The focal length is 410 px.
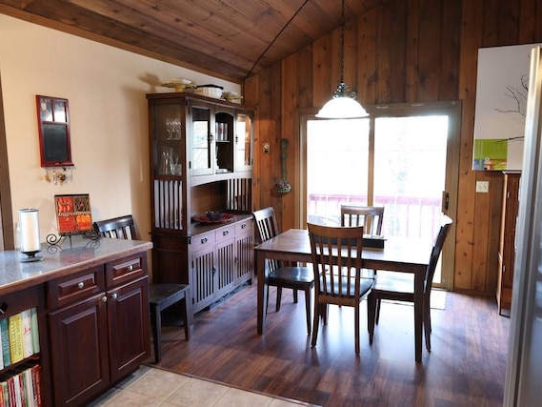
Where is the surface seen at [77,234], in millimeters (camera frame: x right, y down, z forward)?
(-1232, 194, 2639)

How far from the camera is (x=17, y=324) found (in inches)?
79.0

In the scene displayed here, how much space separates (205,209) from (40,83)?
2.13 m

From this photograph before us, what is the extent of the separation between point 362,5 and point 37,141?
3377 mm

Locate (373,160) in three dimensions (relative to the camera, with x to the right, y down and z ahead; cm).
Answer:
(118, -49, 470)

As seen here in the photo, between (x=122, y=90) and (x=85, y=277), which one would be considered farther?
(x=122, y=90)

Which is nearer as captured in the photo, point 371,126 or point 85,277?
point 85,277

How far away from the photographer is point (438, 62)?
4.26 meters

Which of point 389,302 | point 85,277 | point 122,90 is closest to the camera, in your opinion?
point 85,277

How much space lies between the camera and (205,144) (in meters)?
3.80

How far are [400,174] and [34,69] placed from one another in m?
3.62

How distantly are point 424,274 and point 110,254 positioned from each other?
207 centimetres

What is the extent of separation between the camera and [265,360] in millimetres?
2987

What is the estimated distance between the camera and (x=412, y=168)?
4570 millimetres

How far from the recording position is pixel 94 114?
122 inches

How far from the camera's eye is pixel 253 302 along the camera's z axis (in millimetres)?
4128

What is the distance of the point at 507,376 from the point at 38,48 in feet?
10.4

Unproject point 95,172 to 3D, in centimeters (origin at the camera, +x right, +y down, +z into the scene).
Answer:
(-133, -24, 313)

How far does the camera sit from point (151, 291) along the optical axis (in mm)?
3164

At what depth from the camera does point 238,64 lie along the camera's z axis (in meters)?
4.67

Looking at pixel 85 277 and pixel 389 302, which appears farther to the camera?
pixel 389 302

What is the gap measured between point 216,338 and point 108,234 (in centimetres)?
119

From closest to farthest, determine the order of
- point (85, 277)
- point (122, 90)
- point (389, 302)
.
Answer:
1. point (85, 277)
2. point (122, 90)
3. point (389, 302)
